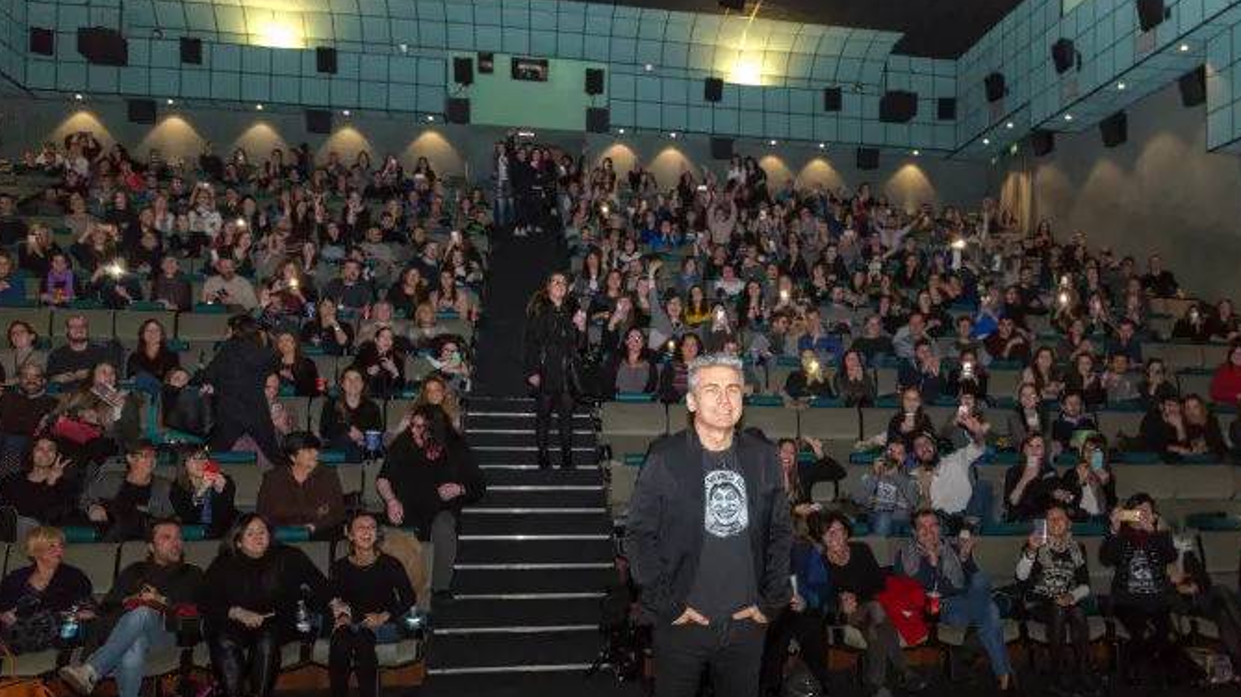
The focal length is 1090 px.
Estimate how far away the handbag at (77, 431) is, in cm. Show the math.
Opposite edges: (53, 422), (101, 437)
Physical size ≈ 36.8 cm
Size in the image = √((101 − 53)² + (437 − 422)²) = 50 px
Distance from the camera = focal length × physical size ÷ size in the image = 1090 × 36.8 ÷ 50 = 802.2 cm
